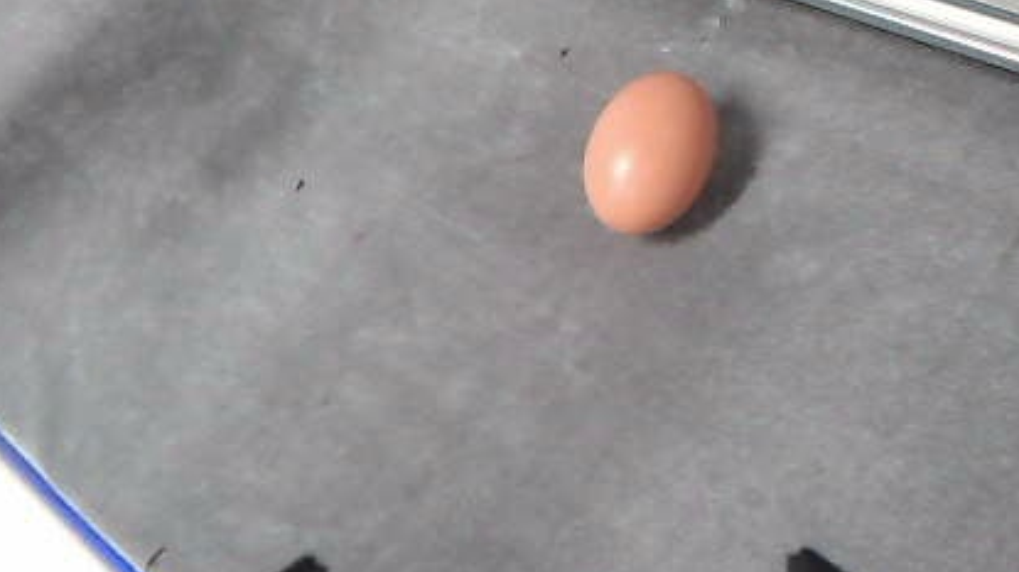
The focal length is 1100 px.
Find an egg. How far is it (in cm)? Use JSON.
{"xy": [651, 141], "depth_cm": 36.3}
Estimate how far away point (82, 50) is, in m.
0.552
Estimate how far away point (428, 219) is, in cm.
43.0
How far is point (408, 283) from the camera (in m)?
0.419
